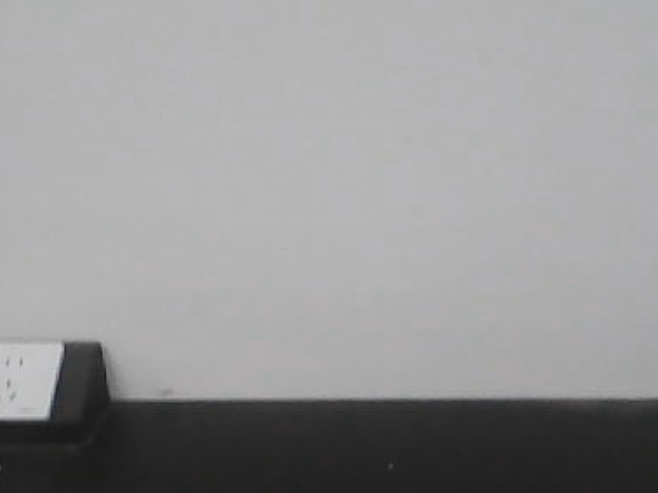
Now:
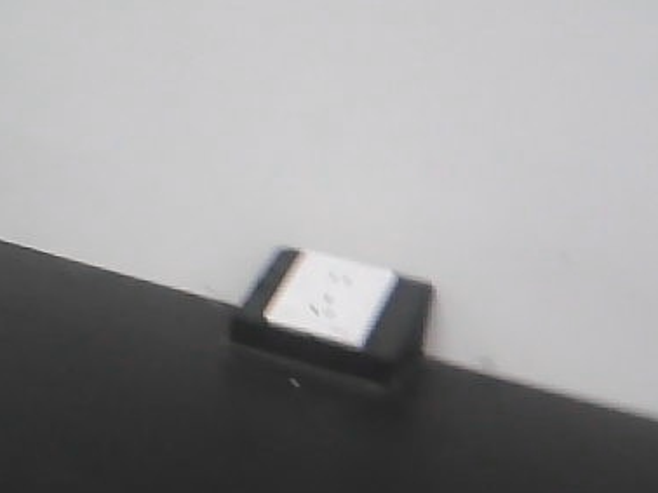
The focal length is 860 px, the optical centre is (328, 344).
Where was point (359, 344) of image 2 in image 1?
[46, 416]
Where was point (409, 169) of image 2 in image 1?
[49, 253]
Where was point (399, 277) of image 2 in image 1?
[67, 346]
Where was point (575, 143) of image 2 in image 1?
[178, 207]
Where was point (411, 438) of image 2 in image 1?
[109, 488]
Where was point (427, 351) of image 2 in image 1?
[116, 396]
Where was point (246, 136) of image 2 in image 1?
out of view
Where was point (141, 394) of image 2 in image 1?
out of view
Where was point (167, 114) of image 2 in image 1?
out of view
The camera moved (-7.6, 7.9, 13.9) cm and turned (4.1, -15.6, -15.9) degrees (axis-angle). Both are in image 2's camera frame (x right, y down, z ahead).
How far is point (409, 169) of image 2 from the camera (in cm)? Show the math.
Same point in image 1: (49, 253)
Lens distortion: small
With the camera's turn undone = (49, 253) rotated by (-4.1, 15.6, 15.9) degrees = (316, 279)
Parallax in y = 279 - 169 = 110 px
Pixels from centre = 279 - 344 = -65 px
Depth = (focal length * move down - pixels from centre * move ahead) / parallax = (860 * 7.9 - (-65) * 13.9) / 110 = (6794 - (-903.5)) / 110 = 7697.5 / 110 = 70.0 cm
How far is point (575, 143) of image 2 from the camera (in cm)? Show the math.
Same point in image 1: (178, 207)
Lens distortion: small
With the camera's turn undone = (178, 207) rotated by (-4.1, 15.6, 15.9) degrees = (446, 267)
Parallax in x = 446 - 575 = -129 px
Pixels from centre = 446 - 328 = 118 px
Depth = (focal length * move right - pixels from centre * move ahead) / parallax = (860 * (-7.6) - 118 * 13.9) / (-129) = (-6536 - 1640.2) / (-129) = -8176.2 / (-129) = 63.4 cm
